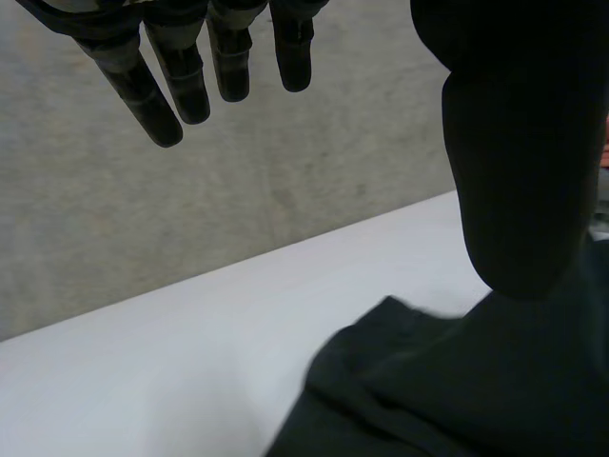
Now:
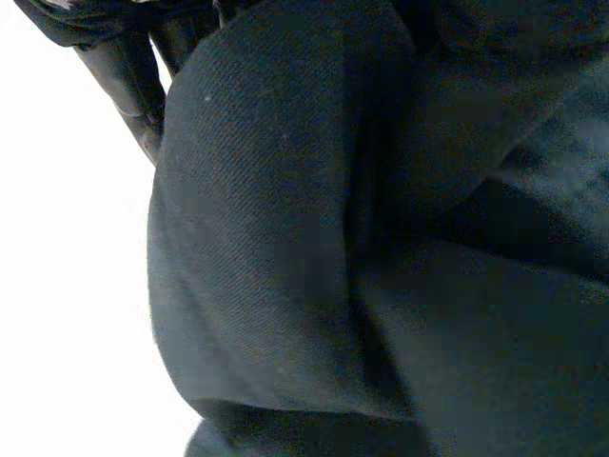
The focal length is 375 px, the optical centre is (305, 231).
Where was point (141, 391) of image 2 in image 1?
[200, 305]
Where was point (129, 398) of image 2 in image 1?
[190, 307]
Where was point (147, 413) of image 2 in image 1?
[213, 325]
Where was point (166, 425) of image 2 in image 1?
[236, 340]
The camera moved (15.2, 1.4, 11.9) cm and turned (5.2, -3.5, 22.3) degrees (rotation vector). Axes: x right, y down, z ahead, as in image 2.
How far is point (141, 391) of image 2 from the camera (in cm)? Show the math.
Match in image 1: (200, 305)
Lens distortion: small
With the camera's turn undone = (200, 305) rotated by (-5.2, 3.5, -22.3) degrees = (264, 370)
Disparity in x = 264 − 141 = 123 px
Pixels from centre = 264 − 305 = -41 px
Depth = (focal length × move right − pixels from centre × move ahead) / disparity = (375 × 15.2 − (-41) × 11.9) / 123 = (5700 − (-487.9)) / 123 = 6187.9 / 123 = 50.3 cm
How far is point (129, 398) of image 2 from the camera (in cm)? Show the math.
Match in image 1: (190, 307)
Lens distortion: small
With the camera's turn undone = (190, 307) rotated by (-5.2, 3.5, -22.3) degrees = (256, 376)
Disparity in x = 256 − 129 = 127 px
Pixels from centre = 256 − 305 = -49 px
Depth = (focal length × move right − pixels from centre × move ahead) / disparity = (375 × 15.2 − (-49) × 11.9) / 127 = (5700 − (-583.1)) / 127 = 6283.1 / 127 = 49.5 cm
